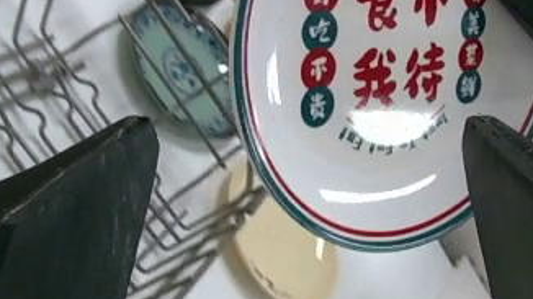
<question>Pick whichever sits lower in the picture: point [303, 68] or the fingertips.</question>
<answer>The fingertips are lower in the picture.</answer>
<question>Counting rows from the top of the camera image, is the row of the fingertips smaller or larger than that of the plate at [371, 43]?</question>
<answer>The row number is larger for the fingertips.</answer>
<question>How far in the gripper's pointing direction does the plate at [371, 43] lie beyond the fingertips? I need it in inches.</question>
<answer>Something like 3.3 inches.</answer>
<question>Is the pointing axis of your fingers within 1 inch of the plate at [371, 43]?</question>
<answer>No</answer>
